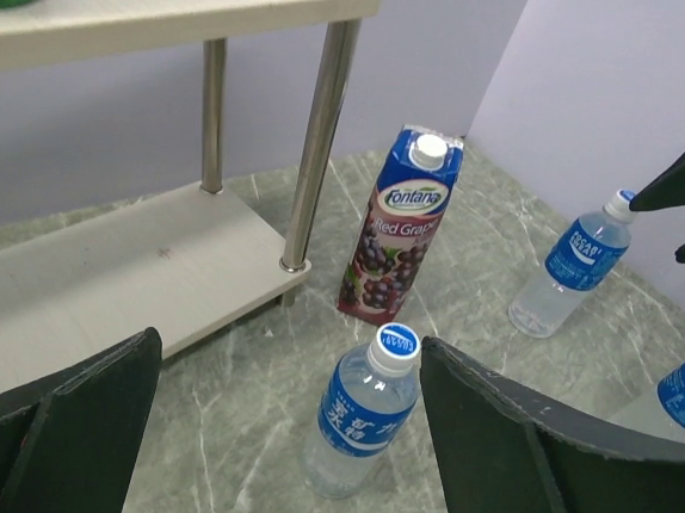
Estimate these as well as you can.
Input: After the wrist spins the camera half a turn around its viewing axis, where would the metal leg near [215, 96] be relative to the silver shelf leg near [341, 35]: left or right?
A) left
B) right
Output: B
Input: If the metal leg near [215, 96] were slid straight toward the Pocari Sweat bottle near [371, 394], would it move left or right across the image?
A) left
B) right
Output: B
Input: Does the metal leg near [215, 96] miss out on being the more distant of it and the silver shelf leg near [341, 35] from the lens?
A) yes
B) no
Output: B
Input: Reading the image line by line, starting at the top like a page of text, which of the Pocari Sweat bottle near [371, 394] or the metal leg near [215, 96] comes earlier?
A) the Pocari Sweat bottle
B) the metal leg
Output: B
